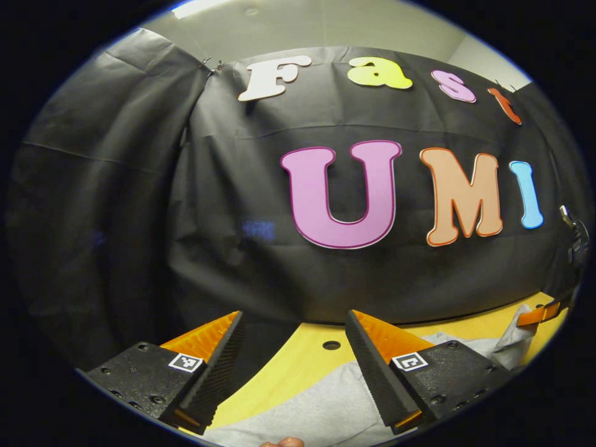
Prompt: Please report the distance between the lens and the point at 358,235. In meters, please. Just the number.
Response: 0.495

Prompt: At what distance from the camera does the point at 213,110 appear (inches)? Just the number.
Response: 23.0

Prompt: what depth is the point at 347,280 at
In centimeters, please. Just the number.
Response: 52.2

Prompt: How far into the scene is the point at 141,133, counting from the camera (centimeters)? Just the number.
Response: 39.2

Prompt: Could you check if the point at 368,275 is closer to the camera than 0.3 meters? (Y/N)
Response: N

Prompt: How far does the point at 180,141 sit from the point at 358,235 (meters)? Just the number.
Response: 0.681

